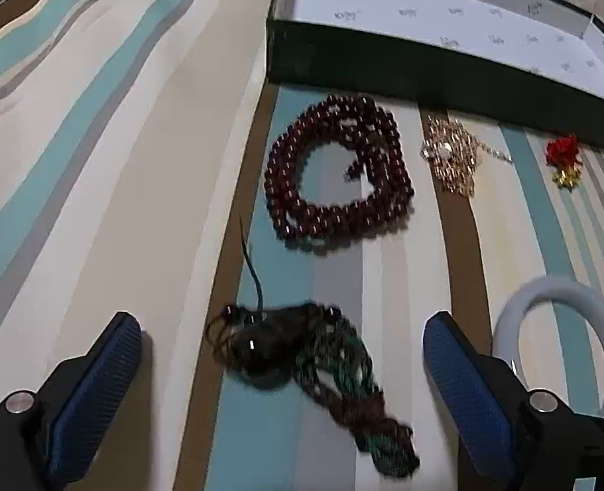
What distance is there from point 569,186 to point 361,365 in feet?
0.514

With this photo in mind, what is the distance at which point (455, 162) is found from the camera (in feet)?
0.586

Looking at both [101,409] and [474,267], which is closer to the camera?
[101,409]

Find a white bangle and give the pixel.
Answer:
(566, 341)

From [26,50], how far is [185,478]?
0.846ft

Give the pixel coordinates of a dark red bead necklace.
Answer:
[337,178]

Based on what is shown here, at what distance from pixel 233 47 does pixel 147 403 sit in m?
0.190

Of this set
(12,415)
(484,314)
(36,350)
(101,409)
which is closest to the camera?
(12,415)

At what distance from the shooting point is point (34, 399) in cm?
6.6

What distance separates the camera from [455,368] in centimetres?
9.7

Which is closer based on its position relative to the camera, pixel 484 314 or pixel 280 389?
pixel 280 389

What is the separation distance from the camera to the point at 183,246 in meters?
0.138

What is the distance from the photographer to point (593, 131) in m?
0.202

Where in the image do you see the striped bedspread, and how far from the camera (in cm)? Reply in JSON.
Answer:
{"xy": [19, 182], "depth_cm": 14.1}

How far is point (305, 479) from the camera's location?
0.332ft

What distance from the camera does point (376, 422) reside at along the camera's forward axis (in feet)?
0.353

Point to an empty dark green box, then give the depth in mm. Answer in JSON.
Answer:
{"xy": [417, 66], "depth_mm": 183}

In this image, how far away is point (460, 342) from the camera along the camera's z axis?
0.098 metres

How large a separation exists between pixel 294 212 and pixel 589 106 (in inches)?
7.46

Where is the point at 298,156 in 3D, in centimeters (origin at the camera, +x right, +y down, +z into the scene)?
(-0.1, -3.6, 16.3)

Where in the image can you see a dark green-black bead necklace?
[317, 374]

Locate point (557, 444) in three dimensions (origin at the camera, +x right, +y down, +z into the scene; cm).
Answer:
(4.8, 3.8, 5.9)
